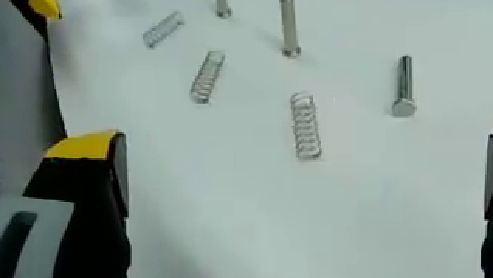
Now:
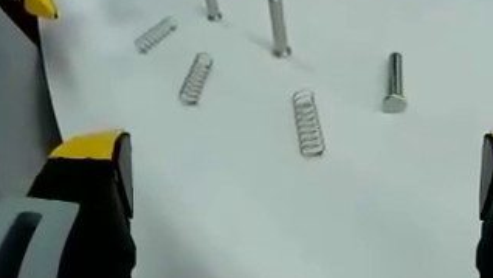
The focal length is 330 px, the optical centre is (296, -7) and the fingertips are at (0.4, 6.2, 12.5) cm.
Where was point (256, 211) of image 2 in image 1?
[266, 210]
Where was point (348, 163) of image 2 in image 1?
[352, 167]
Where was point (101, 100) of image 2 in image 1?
[107, 96]
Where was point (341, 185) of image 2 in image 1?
[345, 188]
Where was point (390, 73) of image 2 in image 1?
[401, 77]
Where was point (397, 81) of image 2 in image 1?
[407, 85]
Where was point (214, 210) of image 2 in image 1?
[224, 208]
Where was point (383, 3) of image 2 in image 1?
[394, 5]
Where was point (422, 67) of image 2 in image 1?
[432, 69]
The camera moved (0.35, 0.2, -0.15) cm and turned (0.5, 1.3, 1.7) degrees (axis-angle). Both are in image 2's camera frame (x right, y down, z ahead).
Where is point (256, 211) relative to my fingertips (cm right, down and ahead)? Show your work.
Same point in image 1: (266, 210)
Lens distortion: too large to triangulate
Depth ≈ 15.4 cm
Right of the camera ≈ -2.2 cm
Down from the camera ≈ 12.2 cm
From the fingertips = (right, down, depth) − fingertips = (-2.2, 12.2, 15.4) − (0.4, 6.2, 12.5) = (-2.6, 6.0, 2.9) cm
Would the fingertips close on that exact spot? no
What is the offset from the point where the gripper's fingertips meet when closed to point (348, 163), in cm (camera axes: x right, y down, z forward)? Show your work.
Same point in image 1: (352, 167)
Lens distortion: too large to triangulate
Depth ≈ 18.0 cm
Right of the camera ≈ 3.1 cm
Down from the camera ≈ 10.4 cm
From the fingertips = (right, down, depth) − fingertips = (3.1, 10.4, 18.0) − (0.4, 6.2, 12.5) = (2.7, 4.2, 5.5) cm
Would the fingertips close on that exact spot? no
